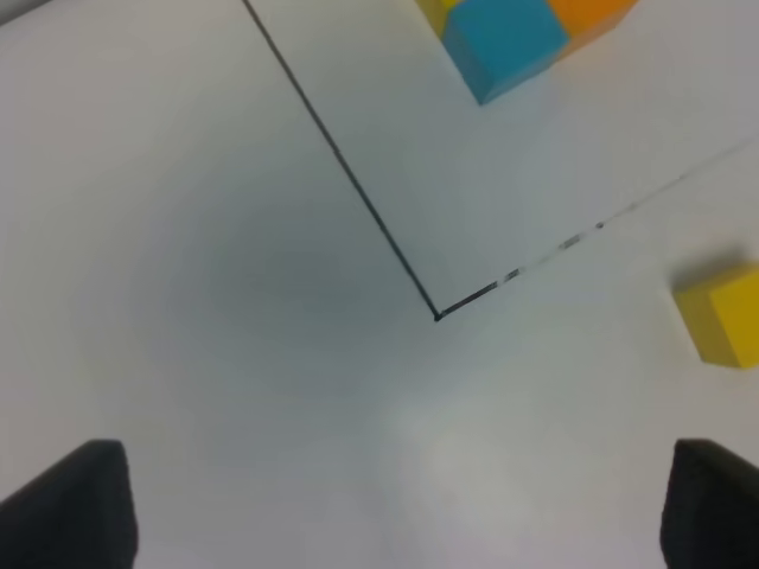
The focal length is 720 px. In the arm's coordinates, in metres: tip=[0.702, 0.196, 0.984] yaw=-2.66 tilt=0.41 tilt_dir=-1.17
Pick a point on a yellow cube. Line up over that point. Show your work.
Yellow cube: at (720, 307)
Spot straight below the gripper: (373, 348)
Error right in the image ≈ 0.161 m
Error up in the image ≈ 0.021 m
Image right, in the arm's axes = (cos(yaw), sin(yaw)) = (cos(-2.66), sin(-2.66)) = (-0.886, -0.463)
Image up, in the arm's axes = (-sin(yaw), cos(yaw)) = (0.463, -0.886)
Move = error right × image right + error up × image up = 0.161 × (-0.886, -0.463) + 0.021 × (0.463, -0.886) = (-0.133, -0.093) m
Target = tip + move = (0.702, 0.196) + (-0.133, -0.093) = (0.569, 0.103) m
Distance to move = √((-0.133)² + (-0.093)²) = 0.162 m
Lined up before the move (within 0.02 m)? 0.162 ≥ 0.02, so no
